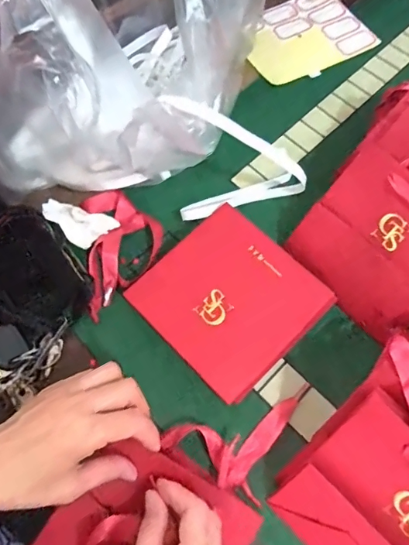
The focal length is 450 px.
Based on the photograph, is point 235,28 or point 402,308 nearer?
point 235,28

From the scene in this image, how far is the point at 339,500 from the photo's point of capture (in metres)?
0.337

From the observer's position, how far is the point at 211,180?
0.493 metres

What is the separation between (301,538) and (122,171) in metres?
0.358

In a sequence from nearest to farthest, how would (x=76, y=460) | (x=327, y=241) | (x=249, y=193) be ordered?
(x=76, y=460), (x=327, y=241), (x=249, y=193)

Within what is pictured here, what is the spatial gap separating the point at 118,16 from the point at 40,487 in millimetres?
404

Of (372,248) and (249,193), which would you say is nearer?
(372,248)

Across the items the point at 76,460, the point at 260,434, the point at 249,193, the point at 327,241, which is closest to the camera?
the point at 76,460

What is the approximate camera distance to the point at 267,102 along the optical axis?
1.761 feet

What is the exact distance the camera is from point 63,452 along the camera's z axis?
31.0 centimetres

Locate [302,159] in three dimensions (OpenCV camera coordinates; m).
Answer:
(0.114, -0.131, 0.512)

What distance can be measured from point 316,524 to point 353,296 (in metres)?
0.194

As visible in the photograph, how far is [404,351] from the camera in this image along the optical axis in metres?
0.348

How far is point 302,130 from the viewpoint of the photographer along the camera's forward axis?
52.9cm

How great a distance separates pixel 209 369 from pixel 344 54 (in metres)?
0.448

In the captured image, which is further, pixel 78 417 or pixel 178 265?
pixel 178 265

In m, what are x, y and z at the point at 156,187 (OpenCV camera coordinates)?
(-0.051, -0.092, 0.481)

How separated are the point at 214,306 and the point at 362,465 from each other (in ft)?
0.578

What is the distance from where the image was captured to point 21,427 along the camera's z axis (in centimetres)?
31.8

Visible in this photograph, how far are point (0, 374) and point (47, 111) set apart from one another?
239mm

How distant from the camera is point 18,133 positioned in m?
0.387

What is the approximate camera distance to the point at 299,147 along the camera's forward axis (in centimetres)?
52.1

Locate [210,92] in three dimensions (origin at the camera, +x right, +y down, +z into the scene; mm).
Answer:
(5, -153, 372)
